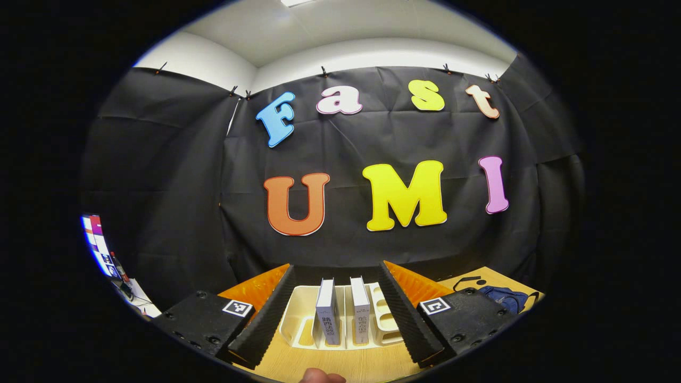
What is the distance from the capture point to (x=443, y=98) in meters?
0.57

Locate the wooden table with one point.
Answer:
[340,364]

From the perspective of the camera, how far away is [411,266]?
0.56 m

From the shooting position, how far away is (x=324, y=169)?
67.5 cm

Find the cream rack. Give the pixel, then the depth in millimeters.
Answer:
(303,318), 397 millimeters

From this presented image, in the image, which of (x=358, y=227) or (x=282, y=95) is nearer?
(x=358, y=227)

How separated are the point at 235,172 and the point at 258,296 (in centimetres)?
79.3

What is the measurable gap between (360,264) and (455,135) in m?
0.73

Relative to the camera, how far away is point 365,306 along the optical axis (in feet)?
0.84

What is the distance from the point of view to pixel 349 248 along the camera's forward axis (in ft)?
2.01

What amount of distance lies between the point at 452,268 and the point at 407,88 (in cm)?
96.0

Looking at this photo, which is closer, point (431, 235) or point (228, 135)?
point (431, 235)

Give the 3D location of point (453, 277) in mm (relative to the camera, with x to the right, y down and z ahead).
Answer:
(512, 432, 541)

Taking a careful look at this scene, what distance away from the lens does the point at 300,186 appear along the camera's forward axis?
68.2 centimetres

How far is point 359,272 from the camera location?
23.51 inches

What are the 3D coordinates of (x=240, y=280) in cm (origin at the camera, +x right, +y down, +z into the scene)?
(-52.6, 52.1, 67.0)

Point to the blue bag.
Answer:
(505, 298)

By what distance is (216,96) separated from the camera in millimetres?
619

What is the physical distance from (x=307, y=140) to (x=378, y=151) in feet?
1.03
